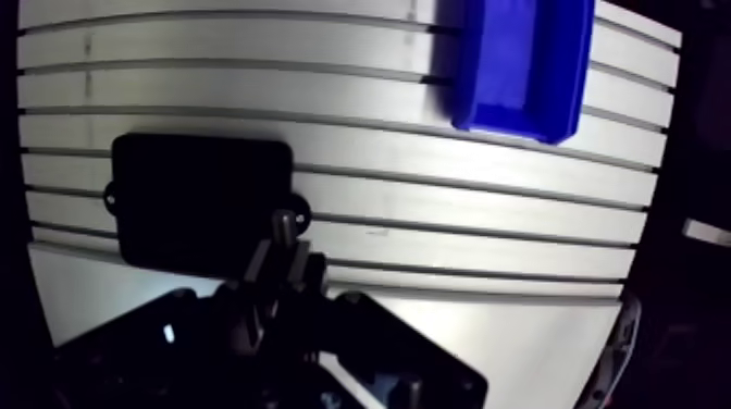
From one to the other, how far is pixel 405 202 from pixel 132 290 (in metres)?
0.342

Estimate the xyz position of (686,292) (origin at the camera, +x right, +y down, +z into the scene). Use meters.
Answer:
(1.640, 0.384, 1.600)

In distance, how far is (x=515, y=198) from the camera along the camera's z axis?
423 millimetres

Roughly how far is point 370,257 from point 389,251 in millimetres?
22

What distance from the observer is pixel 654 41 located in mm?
364

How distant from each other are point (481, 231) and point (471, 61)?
190mm

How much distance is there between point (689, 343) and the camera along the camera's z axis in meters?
1.719

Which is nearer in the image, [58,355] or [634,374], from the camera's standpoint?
[58,355]

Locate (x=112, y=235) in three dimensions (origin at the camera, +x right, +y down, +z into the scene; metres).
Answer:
(-0.301, 0.024, 0.439)

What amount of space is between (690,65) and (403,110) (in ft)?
3.500

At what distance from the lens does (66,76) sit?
1.205 feet

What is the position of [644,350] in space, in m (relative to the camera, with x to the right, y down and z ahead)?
(1.462, 0.697, 1.706)

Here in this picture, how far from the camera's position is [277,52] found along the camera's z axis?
1.213 feet

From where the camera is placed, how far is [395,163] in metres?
0.410

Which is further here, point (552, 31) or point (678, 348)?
point (678, 348)

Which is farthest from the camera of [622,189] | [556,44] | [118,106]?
[622,189]

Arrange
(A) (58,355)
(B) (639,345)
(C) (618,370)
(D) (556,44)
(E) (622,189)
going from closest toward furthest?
(A) (58,355) → (D) (556,44) → (E) (622,189) → (C) (618,370) → (B) (639,345)

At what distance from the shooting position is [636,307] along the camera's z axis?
0.468 m

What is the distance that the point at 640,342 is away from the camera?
168.0 centimetres

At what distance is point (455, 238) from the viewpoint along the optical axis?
17.29 inches

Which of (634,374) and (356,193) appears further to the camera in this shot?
(634,374)

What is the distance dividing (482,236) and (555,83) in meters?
0.181

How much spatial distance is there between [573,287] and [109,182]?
56.3cm
